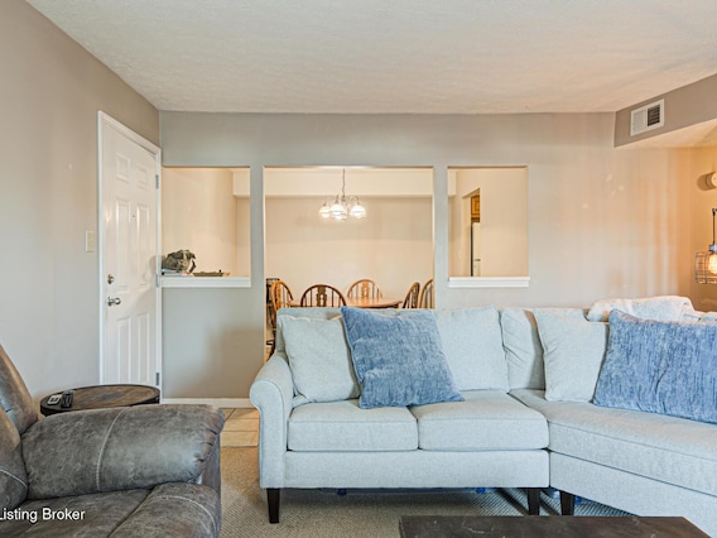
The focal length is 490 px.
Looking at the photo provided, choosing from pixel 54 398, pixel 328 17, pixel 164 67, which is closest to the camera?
pixel 54 398

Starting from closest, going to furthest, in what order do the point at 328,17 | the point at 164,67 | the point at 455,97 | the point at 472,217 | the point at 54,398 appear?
the point at 54,398, the point at 328,17, the point at 164,67, the point at 455,97, the point at 472,217

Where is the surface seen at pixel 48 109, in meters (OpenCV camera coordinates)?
(-1.57, -0.81, 2.45)

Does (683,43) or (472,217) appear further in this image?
(472,217)

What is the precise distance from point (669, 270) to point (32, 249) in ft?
15.1

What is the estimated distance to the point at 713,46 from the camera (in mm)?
2901

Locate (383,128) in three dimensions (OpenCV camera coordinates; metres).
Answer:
(0.21, -1.19, 4.17)

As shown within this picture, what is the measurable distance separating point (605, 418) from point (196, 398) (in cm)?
316

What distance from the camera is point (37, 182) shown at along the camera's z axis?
235 cm

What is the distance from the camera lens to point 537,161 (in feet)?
13.8

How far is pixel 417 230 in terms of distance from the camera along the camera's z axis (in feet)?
24.4

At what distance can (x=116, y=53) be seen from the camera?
290 cm

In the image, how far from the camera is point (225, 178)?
660cm

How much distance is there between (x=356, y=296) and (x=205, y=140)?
363cm

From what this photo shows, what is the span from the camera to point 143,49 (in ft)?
9.35

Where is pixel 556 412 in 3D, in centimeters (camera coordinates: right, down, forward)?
(91, 66, 229)

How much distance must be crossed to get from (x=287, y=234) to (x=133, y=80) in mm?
4192

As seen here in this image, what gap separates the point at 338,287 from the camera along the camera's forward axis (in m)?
7.41

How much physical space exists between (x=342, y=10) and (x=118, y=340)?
2473mm

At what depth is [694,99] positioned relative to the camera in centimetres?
351

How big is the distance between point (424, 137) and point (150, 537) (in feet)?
12.0

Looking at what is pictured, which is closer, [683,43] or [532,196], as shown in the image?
[683,43]

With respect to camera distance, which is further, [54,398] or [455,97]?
[455,97]
